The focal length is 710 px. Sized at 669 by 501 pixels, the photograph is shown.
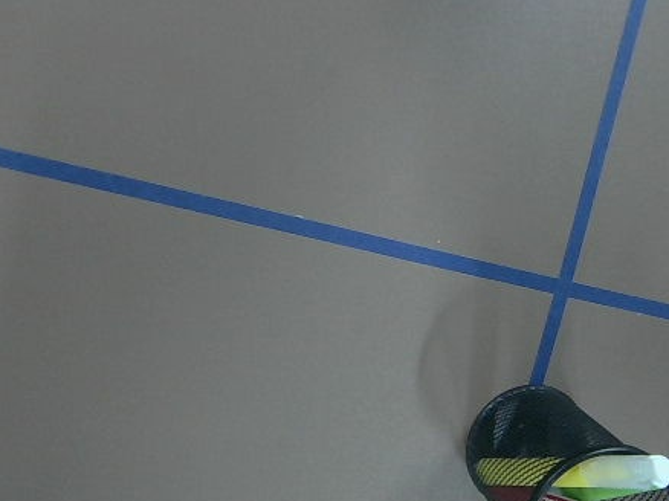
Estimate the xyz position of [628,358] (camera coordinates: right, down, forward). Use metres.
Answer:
(0.192, 0.071, 0.457)

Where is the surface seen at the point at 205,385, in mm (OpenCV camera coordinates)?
(-74, 78, 420)

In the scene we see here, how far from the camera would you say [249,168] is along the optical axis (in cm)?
40.1

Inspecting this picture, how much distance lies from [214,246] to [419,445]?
177 millimetres

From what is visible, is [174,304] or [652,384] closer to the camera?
[174,304]

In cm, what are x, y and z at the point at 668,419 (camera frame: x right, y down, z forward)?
(22.4, 11.3, 47.0)

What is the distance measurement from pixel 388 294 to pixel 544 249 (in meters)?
0.102

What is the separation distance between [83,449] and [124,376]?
48mm

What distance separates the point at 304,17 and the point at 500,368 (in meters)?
0.244

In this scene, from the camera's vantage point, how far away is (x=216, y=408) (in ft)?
1.390

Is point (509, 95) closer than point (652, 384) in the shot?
Yes

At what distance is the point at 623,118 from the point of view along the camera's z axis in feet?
1.406

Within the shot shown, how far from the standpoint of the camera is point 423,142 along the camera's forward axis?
41.3 centimetres

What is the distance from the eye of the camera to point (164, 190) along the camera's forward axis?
39.7 centimetres

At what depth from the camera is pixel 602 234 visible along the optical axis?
440 millimetres

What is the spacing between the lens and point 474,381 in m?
0.444

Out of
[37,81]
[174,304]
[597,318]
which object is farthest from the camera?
[597,318]

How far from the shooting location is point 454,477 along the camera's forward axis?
45.4cm

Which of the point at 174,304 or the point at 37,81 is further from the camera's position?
the point at 174,304

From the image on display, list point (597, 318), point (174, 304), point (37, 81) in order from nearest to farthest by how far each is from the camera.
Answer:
point (37, 81) < point (174, 304) < point (597, 318)

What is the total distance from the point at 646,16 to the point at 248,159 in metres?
0.259

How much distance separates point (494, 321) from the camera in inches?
17.29

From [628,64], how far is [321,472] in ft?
1.028
